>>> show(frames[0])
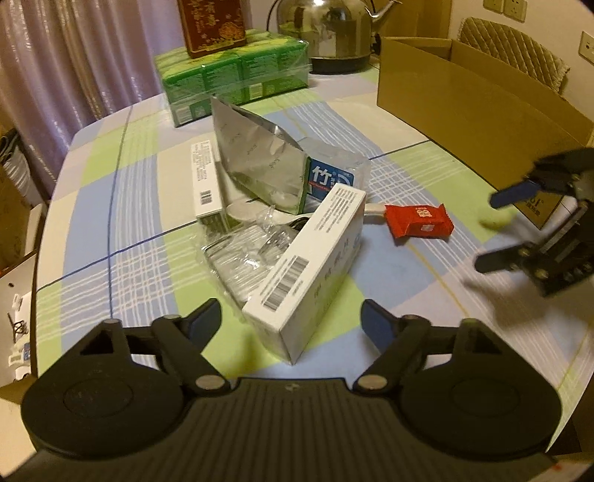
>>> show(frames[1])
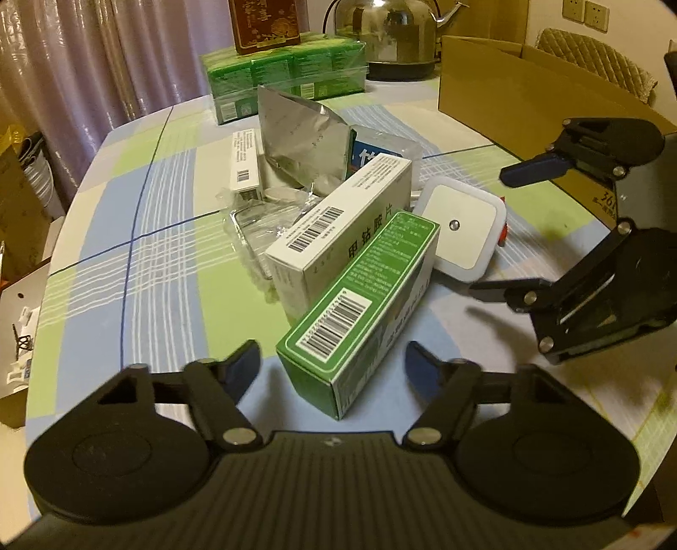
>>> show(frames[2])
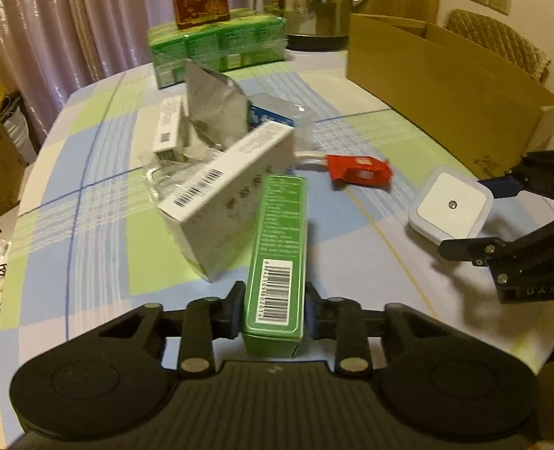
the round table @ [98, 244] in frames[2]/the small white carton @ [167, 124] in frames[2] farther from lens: The small white carton
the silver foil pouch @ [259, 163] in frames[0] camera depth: 251 mm
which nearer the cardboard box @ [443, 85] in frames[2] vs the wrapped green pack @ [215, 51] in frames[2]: The cardboard box
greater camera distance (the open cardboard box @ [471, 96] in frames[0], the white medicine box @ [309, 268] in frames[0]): The open cardboard box
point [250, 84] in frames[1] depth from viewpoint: 410 mm
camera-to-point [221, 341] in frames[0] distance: 203 mm
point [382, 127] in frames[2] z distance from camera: 334 mm
